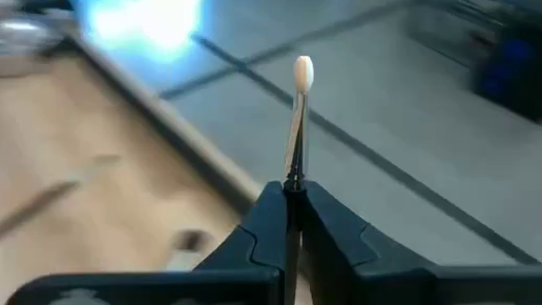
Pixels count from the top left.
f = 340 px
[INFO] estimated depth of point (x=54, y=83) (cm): 45
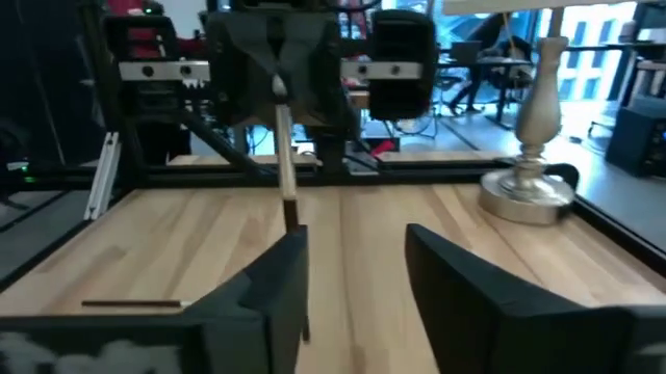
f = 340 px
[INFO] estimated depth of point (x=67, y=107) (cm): 272
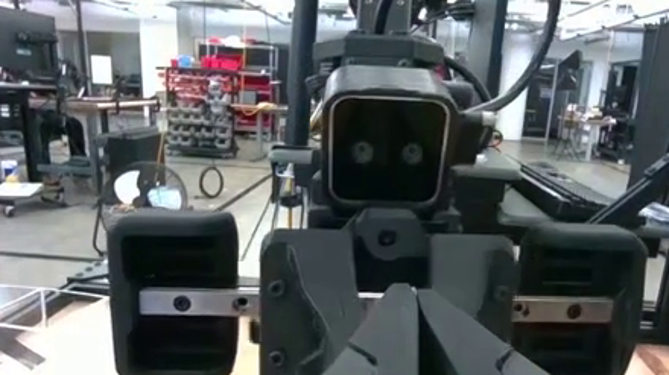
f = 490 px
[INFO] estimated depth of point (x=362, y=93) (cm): 18
